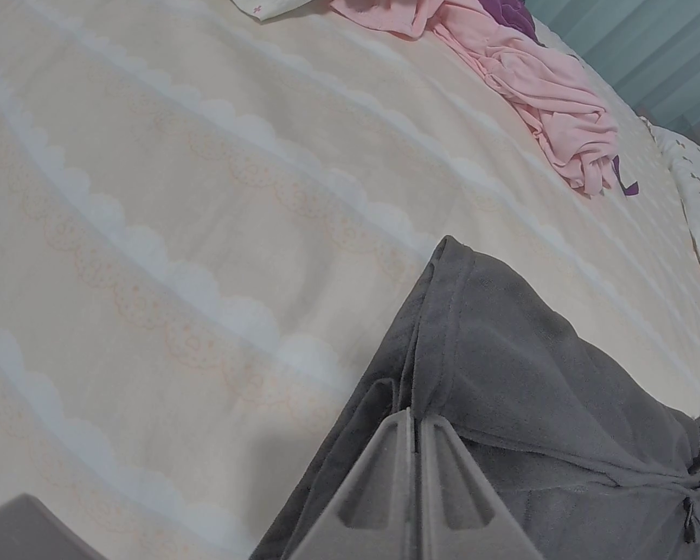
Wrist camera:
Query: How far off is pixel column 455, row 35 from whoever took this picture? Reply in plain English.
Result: The depth is 240 mm.
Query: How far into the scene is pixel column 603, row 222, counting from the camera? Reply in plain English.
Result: It's roughly 215 mm from the lens.
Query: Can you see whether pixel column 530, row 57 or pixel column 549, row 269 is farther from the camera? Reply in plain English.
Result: Probably pixel column 530, row 57.
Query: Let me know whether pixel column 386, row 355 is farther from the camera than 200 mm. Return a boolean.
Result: False
